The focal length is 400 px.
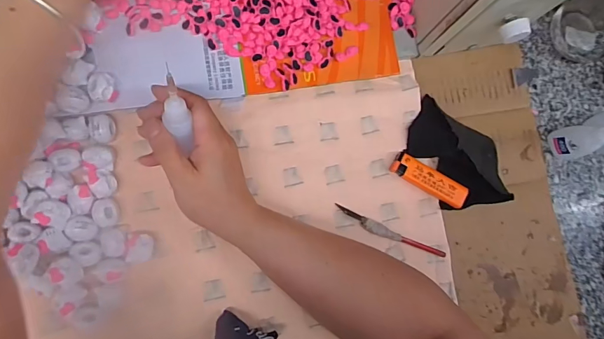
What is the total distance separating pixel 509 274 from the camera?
407 mm

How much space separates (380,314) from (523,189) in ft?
0.721

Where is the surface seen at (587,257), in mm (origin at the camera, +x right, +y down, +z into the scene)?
(305, 94, 427)

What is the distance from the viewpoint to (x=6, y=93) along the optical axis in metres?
0.252

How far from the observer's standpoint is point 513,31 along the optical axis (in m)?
0.356

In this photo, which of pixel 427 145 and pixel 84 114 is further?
pixel 427 145

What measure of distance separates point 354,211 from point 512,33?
21.4cm

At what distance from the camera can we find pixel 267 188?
38.2 centimetres

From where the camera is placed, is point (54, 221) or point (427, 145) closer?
point (54, 221)

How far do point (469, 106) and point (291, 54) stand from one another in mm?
199

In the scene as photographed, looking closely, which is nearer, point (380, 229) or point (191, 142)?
point (191, 142)

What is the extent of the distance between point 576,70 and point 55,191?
1.801 ft

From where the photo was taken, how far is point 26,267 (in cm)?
31.2

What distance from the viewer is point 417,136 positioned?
40.6 centimetres

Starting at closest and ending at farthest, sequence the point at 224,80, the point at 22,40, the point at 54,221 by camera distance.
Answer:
the point at 22,40, the point at 54,221, the point at 224,80

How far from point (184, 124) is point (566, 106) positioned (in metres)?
0.411

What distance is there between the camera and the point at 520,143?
1.405 feet

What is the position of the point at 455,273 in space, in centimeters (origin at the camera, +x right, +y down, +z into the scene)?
(15.3, 10.4, 40.0)

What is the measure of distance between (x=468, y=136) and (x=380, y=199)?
0.361 feet

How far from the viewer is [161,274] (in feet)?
1.158

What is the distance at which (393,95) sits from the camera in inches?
16.17

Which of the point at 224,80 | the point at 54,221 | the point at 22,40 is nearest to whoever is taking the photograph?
the point at 22,40

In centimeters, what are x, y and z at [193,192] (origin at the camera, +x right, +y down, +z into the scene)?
(-8.3, 1.8, 30.9)
